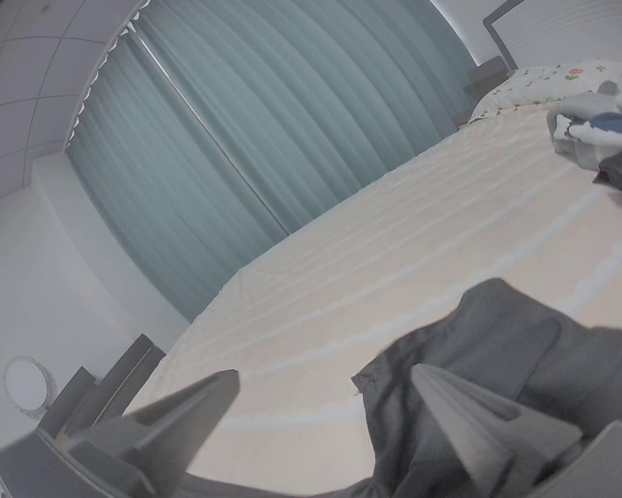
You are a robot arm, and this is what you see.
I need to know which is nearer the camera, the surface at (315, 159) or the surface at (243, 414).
The surface at (243, 414)
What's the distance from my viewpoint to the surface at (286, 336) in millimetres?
299 millimetres
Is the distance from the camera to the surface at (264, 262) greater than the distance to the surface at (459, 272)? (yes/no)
Yes
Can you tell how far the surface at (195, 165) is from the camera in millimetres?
1355 millimetres
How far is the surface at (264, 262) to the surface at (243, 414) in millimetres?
745 millimetres
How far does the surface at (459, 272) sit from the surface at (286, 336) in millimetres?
248 millimetres
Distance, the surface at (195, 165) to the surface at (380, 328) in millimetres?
1619 millimetres
